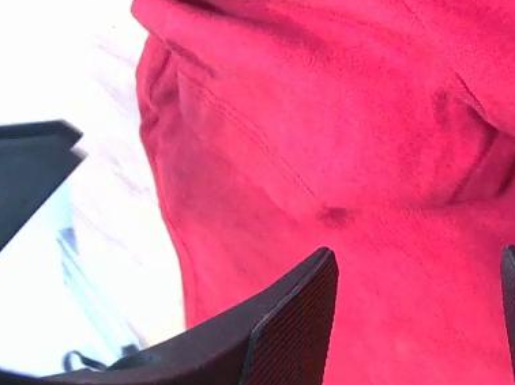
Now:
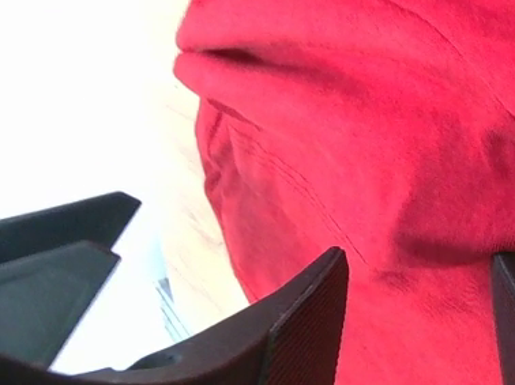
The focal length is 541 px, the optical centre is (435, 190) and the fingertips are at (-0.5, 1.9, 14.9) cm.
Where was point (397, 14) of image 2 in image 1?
out of view
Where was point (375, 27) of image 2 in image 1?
out of view
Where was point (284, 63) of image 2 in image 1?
[247, 16]
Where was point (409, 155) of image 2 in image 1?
[366, 106]
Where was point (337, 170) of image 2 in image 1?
[293, 117]
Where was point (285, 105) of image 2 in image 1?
[249, 54]
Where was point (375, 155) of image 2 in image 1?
[334, 105]
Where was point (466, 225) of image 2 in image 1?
[410, 171]
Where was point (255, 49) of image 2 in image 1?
out of view
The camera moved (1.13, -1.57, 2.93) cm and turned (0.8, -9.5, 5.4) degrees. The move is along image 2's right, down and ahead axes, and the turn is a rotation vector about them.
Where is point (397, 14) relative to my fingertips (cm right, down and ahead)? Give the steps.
In image 1: out of view, so can't triangulate
Depth by eye ≈ 14.9 cm
Right of the camera = (x − centre x) × depth ÷ focal length = (397 − 435) × 14.9 ÷ 541 = -1.0 cm
Down from the camera = (y − centre y) × depth ÷ focal length = (14 − 190) × 14.9 ÷ 541 = -4.8 cm
From the fingertips = (right, down, depth) − fingertips = (-1.0, -4.8, 14.9) − (-0.5, 1.9, 14.9) = (-0.5, -6.7, 0.0) cm
Would the fingertips close on that exact spot? no
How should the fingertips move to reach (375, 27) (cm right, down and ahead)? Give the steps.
In image 1: out of view, so can't triangulate
Depth by eye ≈ 15.3 cm
Right of the camera = (x − centre x) × depth ÷ focal length = (375 − 435) × 15.3 ÷ 541 = -1.7 cm
Down from the camera = (y − centre y) × depth ÷ focal length = (27 − 190) × 15.3 ÷ 541 = -4.6 cm
From the fingertips = (right, down, depth) − fingertips = (-1.7, -4.6, 15.3) − (-0.5, 1.9, 14.9) = (-1.2, -6.5, 0.4) cm
Would the fingertips close on that exact spot? no
